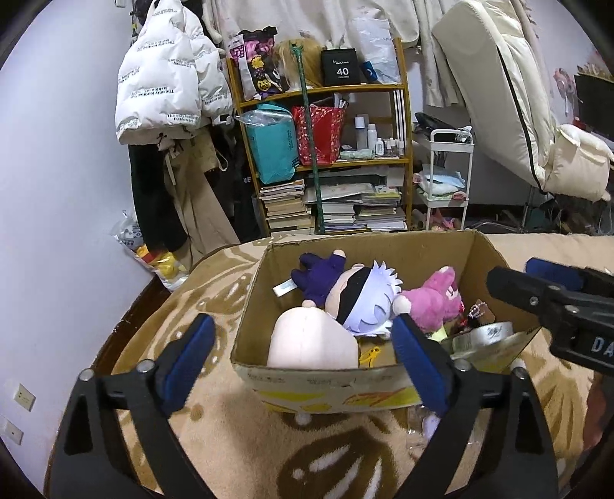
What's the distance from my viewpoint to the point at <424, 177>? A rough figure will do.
834 millimetres
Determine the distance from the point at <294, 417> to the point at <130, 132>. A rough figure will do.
738 millimetres
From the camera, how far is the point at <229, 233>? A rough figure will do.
1024 millimetres
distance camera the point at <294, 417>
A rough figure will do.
192 millimetres
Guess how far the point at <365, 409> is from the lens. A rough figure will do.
175 millimetres
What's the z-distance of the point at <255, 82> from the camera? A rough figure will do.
741 millimetres
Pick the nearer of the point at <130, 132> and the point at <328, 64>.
the point at <130, 132>
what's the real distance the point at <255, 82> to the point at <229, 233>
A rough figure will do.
661 millimetres
